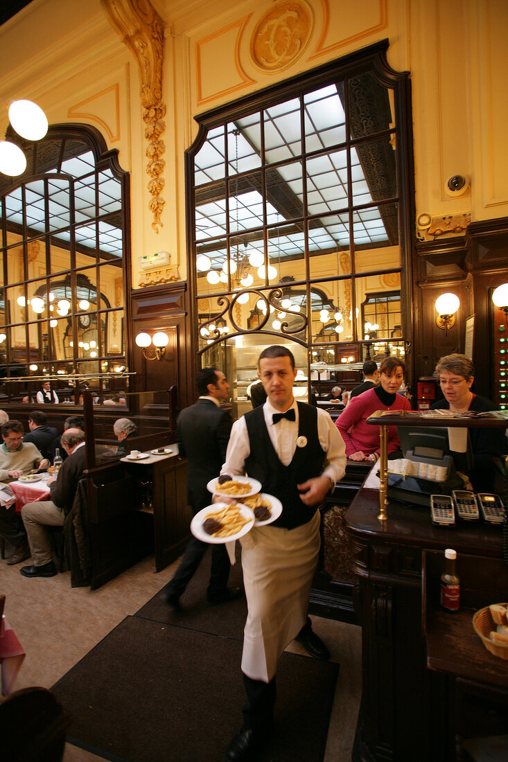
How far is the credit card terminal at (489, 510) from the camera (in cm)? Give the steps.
Opposite edges: (488, 493), (495, 524)
Actual size ≈ 13.5 cm
Apparent size = sqrt((495 - 488)^2 + (524 - 493)^2) = 32 px
Focal length ≈ 350 px
Depth = focal length * actual size / apparent size = 350 * 13.5 / 32 = 147.7 cm
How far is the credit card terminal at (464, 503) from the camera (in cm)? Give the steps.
Opposite edges: (466, 490), (466, 520)
Actual size ≈ 13.0 cm
Apparent size = 520 - 490 = 30 px
Depth = focal length * actual size / apparent size = 350 * 13.0 / 30 = 151.7 cm
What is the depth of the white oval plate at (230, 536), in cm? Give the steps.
Opposite edges: (190, 523), (254, 523)
Actual size ≈ 30.0 cm
Apparent size = 254 - 190 = 64 px
Depth = focal length * actual size / apparent size = 350 * 30.0 / 64 = 164.1 cm
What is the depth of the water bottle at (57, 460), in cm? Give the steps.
Opposite edges: (58, 447), (56, 477)
Actual size ≈ 35.1 cm
Apparent size = sqrt((58 - 56)^2 + (477 - 447)^2) = 30 px
Depth = focal length * actual size / apparent size = 350 * 35.1 / 30 = 409.5 cm
